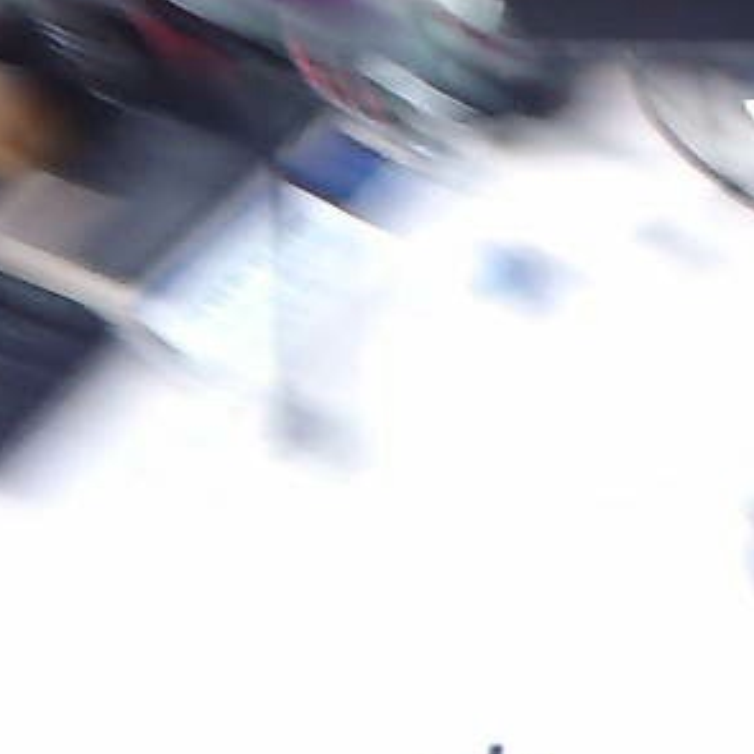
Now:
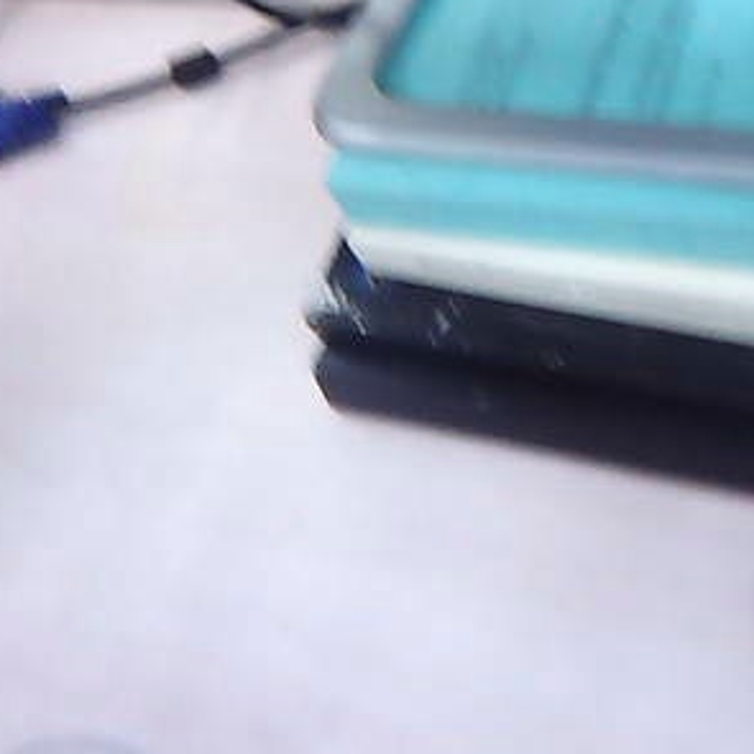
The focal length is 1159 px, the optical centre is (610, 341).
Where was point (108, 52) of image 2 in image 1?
[568, 200]
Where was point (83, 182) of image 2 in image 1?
[534, 319]
